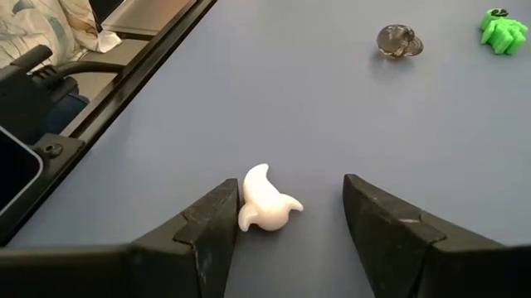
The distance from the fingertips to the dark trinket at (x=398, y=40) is 116 mm.
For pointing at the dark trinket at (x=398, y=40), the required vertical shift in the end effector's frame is up.
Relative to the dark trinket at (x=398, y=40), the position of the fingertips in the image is lower.
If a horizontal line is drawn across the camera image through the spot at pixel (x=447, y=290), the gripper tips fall above it.
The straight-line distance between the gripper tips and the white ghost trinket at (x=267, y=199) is 11 mm.
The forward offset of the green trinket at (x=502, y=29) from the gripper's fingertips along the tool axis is 77 mm.
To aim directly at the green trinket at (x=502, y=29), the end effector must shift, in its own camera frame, up.
